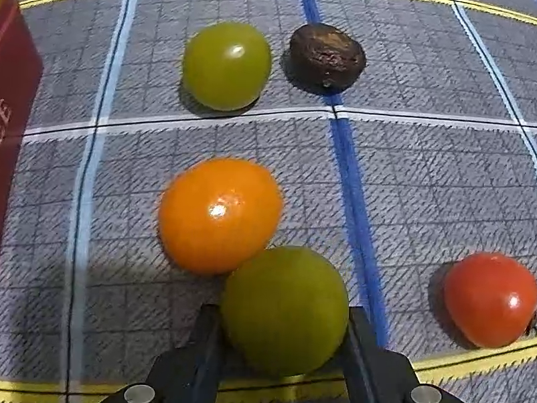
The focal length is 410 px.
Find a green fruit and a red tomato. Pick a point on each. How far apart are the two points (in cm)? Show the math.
Green fruit: pixel (284, 304), depth ≈ 9.7 cm
Red tomato: pixel (492, 295), depth ≈ 11.5 cm
Gap in the image plane ≈ 6.6 cm
Depth gap = 11.5 - 9.7 = 1.8 cm
Distance = √(gap in the image plane² + depth gap²) = √(6.6² + 1.8²) = 6.8 cm
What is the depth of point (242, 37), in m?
0.148
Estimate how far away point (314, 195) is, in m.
0.154
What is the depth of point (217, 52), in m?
0.146
